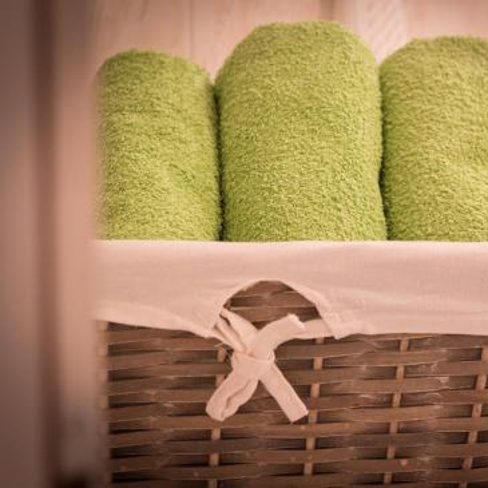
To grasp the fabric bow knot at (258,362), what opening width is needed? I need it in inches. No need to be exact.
3 in

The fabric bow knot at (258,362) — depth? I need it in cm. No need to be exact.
74 cm

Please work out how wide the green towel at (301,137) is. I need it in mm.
116 mm

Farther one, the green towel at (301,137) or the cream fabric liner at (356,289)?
the green towel

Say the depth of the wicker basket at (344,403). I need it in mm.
774 mm

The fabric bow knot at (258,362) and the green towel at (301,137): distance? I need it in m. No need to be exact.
0.20 m

